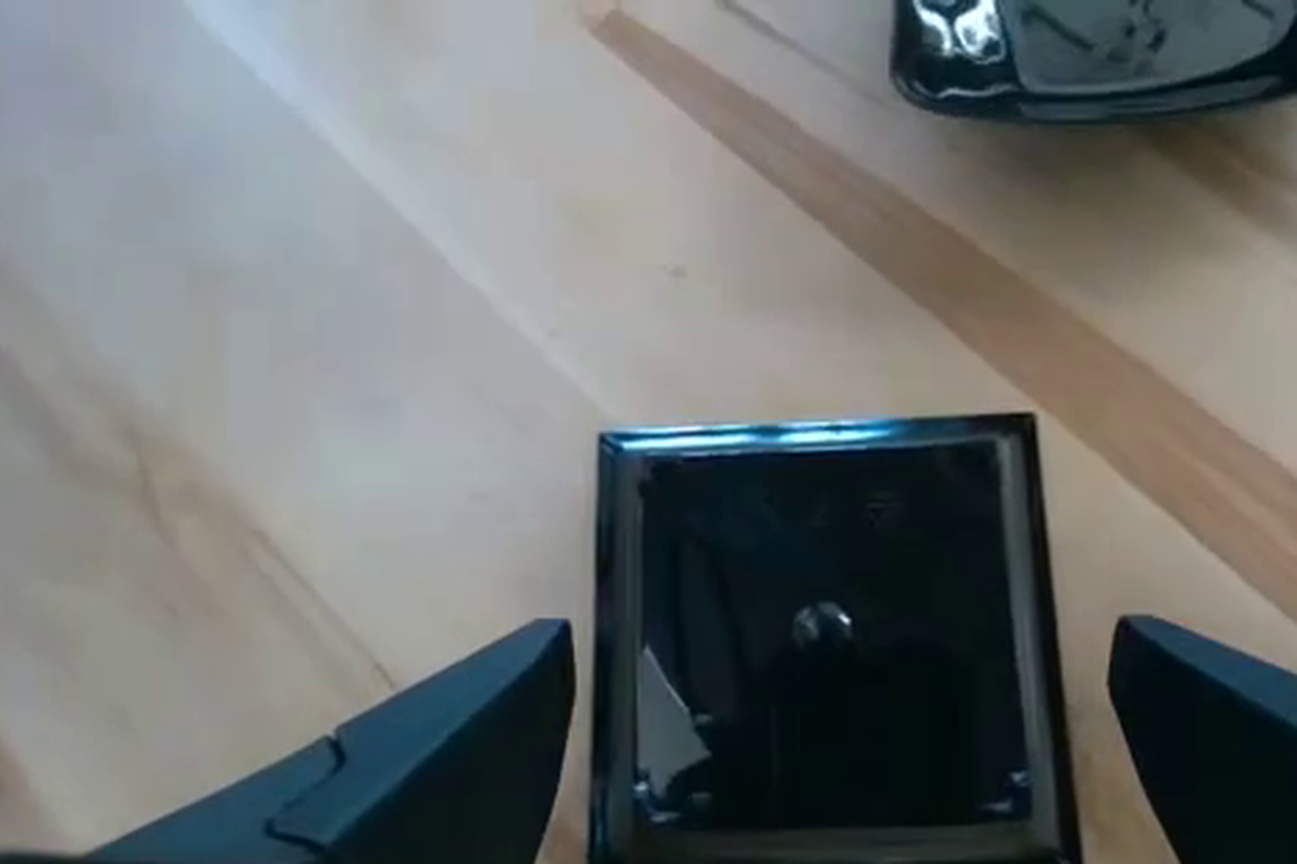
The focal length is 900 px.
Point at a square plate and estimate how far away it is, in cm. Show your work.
Position in the image: (832, 730)
Endpoints: (595, 659), (1055, 649)
Span in pixels = √((1055 - 595)² + (659 - 649)²) = 460 px
True span ≈ 5.8 cm
Depth = focal length · true span / span in pixels = 900 · 5.8 / 460 = 11.3 cm
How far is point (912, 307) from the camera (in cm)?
13.1
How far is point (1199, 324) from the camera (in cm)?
12.8
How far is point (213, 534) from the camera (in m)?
0.127
